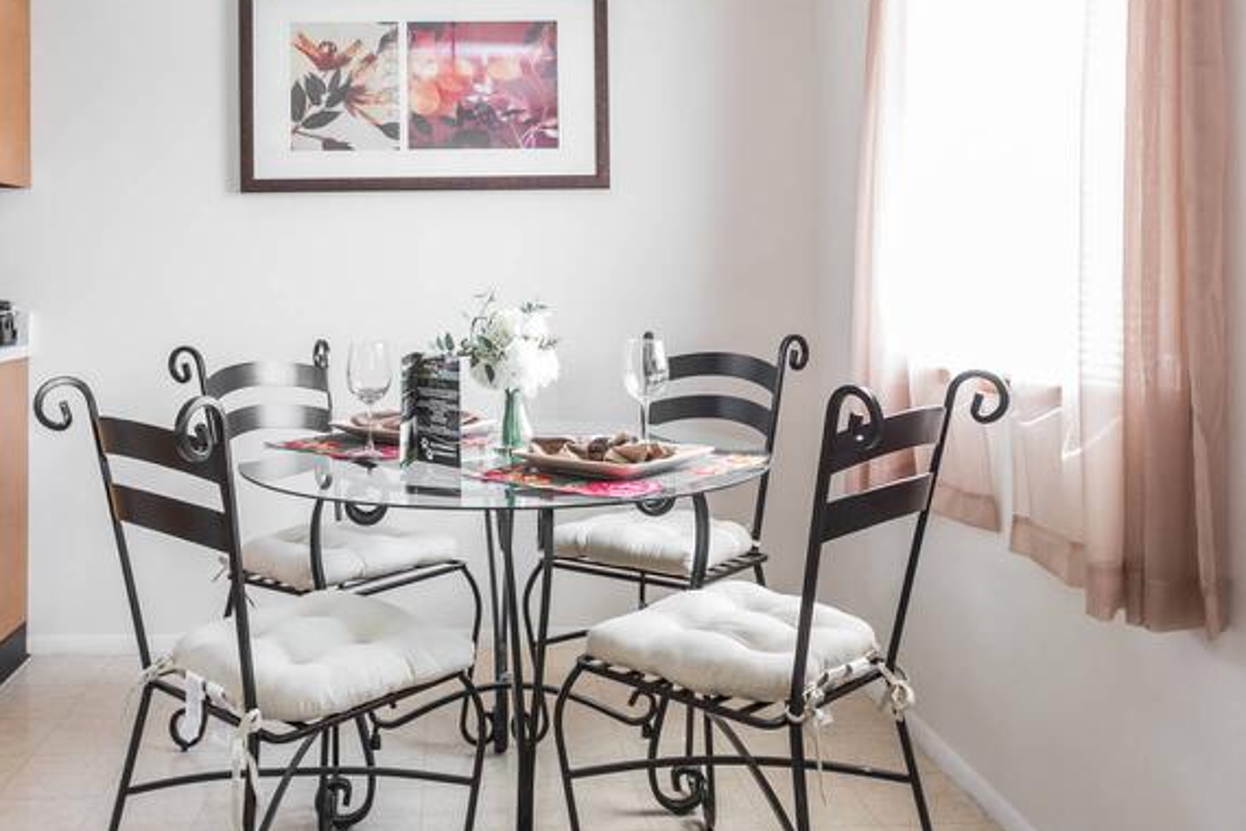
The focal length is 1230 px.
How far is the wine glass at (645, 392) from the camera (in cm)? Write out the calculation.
Edge pixels: (653, 329), (640, 438)
Physical size ≈ 24.0 cm
Apparent size = √((653 − 640)² + (438 − 329)²) = 110 px
Distance from the camera = focal length × physical size ÷ apparent size = 1230 × 24.0 ÷ 110 = 268.4 cm
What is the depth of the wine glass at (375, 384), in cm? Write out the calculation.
Edge pixels: (371, 339), (371, 440)
Physical size ≈ 21.9 cm
Apparent size = 440 − 339 = 101 px
Distance from the camera = focal length × physical size ÷ apparent size = 1230 × 21.9 ÷ 101 = 266.7 cm
